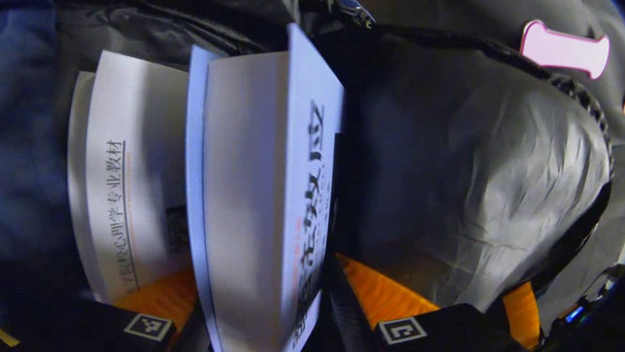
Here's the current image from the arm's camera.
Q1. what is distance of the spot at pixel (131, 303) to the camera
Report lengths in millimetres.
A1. 70 mm

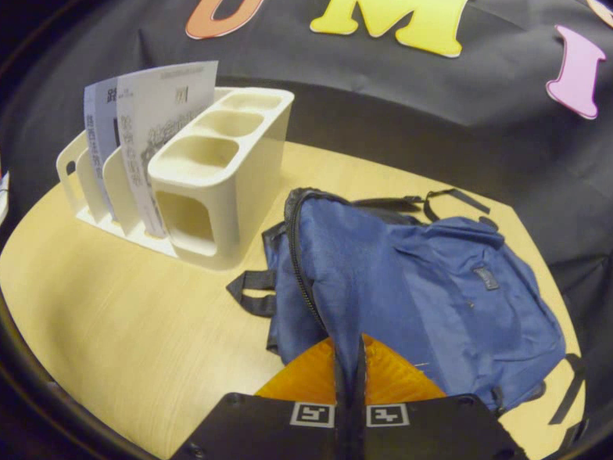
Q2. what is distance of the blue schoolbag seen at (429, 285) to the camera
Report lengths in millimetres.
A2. 294 mm

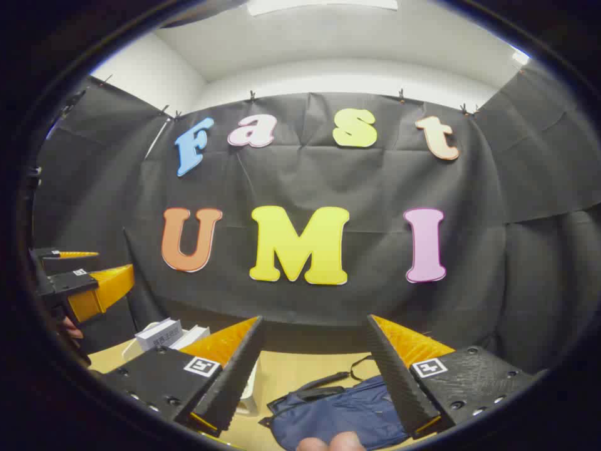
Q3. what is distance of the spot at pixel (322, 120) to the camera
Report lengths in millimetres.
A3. 853 mm

